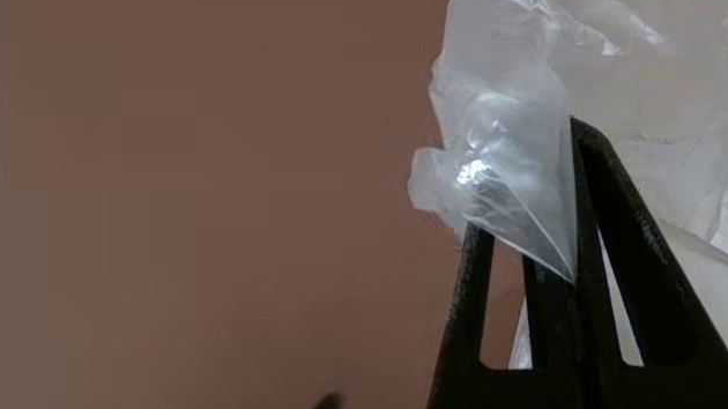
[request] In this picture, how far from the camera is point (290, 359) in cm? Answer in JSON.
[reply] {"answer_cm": 93.8}
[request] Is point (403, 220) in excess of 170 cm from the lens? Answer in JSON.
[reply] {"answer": false}
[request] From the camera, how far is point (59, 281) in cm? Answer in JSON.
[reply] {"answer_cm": 81.5}
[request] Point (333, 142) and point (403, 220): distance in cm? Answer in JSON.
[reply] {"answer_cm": 14.1}
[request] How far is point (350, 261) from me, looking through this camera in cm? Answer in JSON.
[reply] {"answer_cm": 95.4}
